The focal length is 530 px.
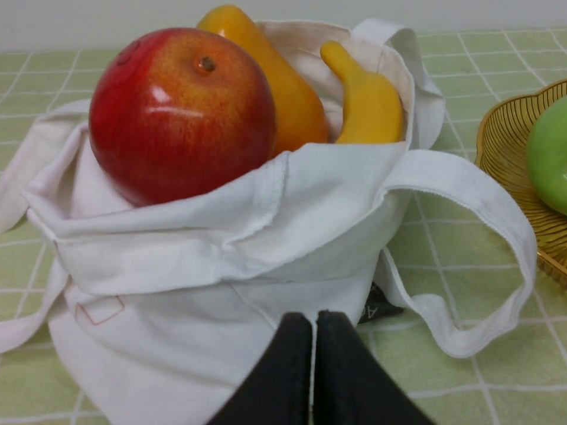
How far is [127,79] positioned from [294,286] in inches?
4.39

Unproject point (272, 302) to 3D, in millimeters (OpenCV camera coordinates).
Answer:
(-5, 40, 237)

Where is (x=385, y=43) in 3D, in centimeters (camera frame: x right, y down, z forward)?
(6.0, -10.0, 31.5)

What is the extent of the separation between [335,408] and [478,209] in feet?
0.515

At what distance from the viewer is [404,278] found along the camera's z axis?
0.314m

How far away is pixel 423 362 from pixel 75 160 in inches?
7.79

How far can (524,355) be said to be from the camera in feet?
0.892

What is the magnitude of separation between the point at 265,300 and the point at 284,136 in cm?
12.4

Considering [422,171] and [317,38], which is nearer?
[422,171]

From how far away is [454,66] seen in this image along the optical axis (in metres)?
0.513

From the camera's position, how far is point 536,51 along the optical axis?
1.746ft

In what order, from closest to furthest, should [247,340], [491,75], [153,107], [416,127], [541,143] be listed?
1. [153,107]
2. [247,340]
3. [416,127]
4. [541,143]
5. [491,75]

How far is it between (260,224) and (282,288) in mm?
32

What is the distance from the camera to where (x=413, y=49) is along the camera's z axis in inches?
13.33

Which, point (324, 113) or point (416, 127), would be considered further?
point (324, 113)

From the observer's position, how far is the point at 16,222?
1.190 ft

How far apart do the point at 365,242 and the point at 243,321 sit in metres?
0.066

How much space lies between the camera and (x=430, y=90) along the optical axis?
1.204 ft

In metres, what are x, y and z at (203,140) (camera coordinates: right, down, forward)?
(-0.032, -0.028, 0.213)

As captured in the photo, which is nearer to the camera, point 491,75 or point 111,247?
point 111,247

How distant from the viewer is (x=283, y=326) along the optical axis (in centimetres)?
10.6

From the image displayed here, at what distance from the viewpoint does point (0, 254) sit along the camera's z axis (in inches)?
13.44

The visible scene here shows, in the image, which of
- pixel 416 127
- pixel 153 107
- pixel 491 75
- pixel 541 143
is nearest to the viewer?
pixel 153 107
